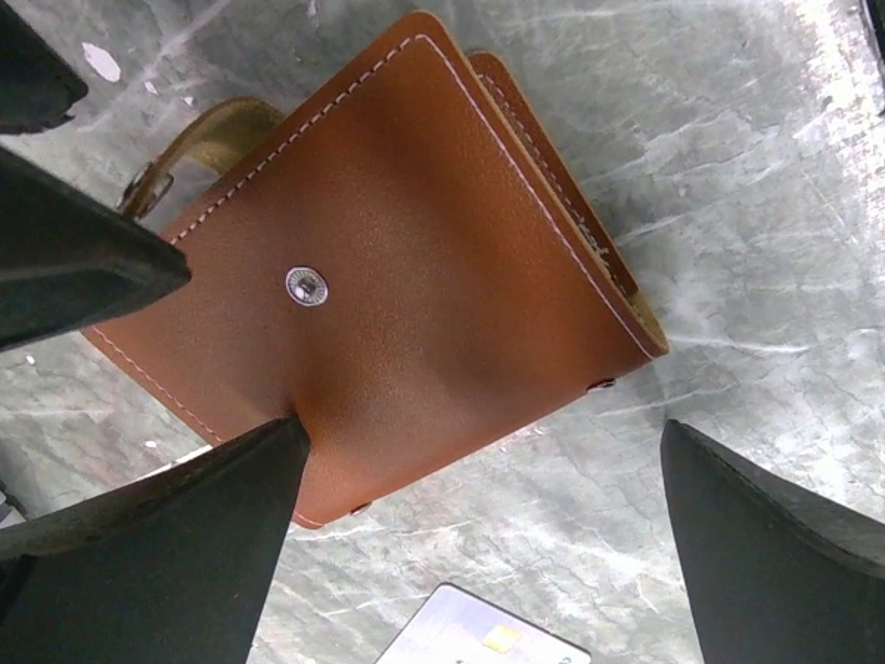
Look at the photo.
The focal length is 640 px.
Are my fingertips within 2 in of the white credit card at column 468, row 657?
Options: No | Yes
No
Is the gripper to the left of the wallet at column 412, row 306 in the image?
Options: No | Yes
No
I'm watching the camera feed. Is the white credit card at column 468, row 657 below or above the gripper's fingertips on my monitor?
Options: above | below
below
